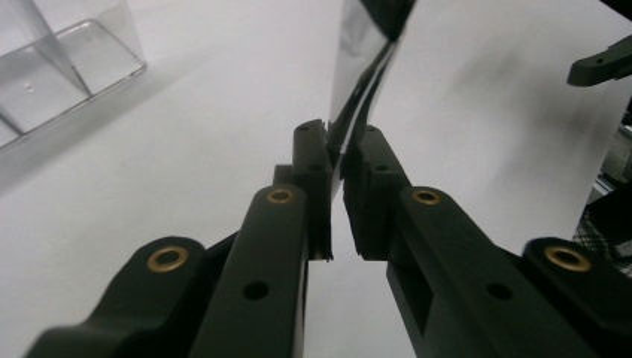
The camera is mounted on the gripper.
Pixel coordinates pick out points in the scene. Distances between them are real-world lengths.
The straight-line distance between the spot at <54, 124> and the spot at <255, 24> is 15.7 centimeters.
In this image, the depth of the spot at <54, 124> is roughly 19.1 centimeters.
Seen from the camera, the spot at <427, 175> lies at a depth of 23.5 centimeters.
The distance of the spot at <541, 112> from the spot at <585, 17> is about 19.8 centimeters.
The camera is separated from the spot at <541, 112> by 29.4 centimeters.
